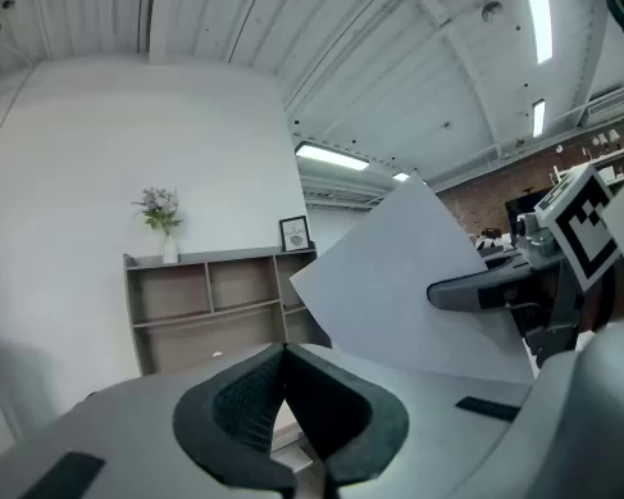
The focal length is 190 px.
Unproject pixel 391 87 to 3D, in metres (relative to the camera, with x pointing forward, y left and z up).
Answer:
(1.930, -1.026, 1.947)

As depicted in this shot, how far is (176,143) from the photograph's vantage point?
84.8 cm

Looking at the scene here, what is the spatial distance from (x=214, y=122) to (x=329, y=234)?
4390mm

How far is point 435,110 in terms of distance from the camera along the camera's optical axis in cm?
237.2

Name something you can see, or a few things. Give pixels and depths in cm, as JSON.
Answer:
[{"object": "paper", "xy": [402, 289], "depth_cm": 20.8}]

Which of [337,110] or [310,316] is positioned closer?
[310,316]

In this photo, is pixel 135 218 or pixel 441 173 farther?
pixel 441 173

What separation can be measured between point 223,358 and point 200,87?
167.0 centimetres

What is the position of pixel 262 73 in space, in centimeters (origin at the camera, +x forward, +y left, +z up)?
(138.5, 40.3, 162.2)

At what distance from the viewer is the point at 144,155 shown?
73.3cm

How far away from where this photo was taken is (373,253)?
0.222m

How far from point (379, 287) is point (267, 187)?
1.076 meters

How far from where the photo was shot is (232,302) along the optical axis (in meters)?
0.885

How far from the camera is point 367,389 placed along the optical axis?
0.063 metres

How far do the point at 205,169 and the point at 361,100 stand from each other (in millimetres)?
2230

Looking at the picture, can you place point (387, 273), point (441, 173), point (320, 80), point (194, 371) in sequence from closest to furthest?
1. point (194, 371)
2. point (387, 273)
3. point (320, 80)
4. point (441, 173)

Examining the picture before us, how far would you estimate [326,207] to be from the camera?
17.678 ft

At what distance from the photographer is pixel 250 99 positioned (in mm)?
1226
